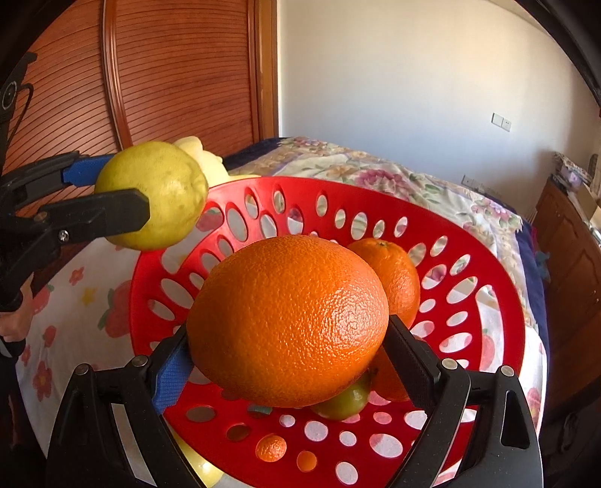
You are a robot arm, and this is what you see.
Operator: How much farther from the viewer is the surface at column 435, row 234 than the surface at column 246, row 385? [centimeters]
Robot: 10.5 centimeters more distance.
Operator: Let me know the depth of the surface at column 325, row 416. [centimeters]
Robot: Maybe 12.1 centimeters.
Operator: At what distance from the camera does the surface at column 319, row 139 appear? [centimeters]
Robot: Approximately 198.4 centimeters.
